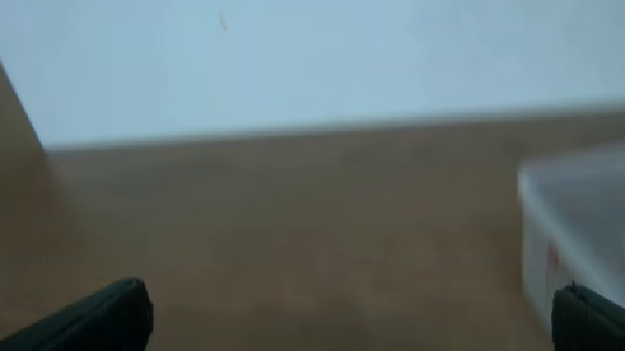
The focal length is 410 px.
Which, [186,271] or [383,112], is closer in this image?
[186,271]

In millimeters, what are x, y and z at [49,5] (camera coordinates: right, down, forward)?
(-356, -231, 584)

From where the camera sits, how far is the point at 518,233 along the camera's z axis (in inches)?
14.44

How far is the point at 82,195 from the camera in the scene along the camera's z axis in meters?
0.558

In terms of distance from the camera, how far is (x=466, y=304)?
310mm

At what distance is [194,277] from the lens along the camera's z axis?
0.388 meters

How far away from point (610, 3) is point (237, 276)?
54.7 centimetres

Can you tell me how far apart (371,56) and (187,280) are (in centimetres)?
36.1

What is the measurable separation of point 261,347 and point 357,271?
10.0 cm

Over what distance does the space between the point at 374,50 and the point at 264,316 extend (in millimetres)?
373

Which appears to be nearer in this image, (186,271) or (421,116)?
(186,271)

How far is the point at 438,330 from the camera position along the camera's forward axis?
29.6cm

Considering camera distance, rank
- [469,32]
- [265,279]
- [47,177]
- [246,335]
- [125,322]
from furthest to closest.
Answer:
[47,177] > [469,32] > [265,279] > [246,335] > [125,322]

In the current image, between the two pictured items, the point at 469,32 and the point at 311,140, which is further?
the point at 311,140

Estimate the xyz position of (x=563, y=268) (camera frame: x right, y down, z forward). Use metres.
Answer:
(0.143, 0.054, 0.224)

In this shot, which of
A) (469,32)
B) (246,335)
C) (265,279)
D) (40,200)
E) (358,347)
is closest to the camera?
(358,347)

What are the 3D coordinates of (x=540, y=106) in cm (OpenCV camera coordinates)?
(32.6, -9.9, 55.7)

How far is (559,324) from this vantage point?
0.293ft

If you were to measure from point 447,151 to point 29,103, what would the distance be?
63.0cm

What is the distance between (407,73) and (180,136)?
0.363 meters

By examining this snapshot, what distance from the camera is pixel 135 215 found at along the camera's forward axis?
19.49 inches

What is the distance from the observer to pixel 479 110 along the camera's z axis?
1.880 ft

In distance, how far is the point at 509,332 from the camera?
28.4cm
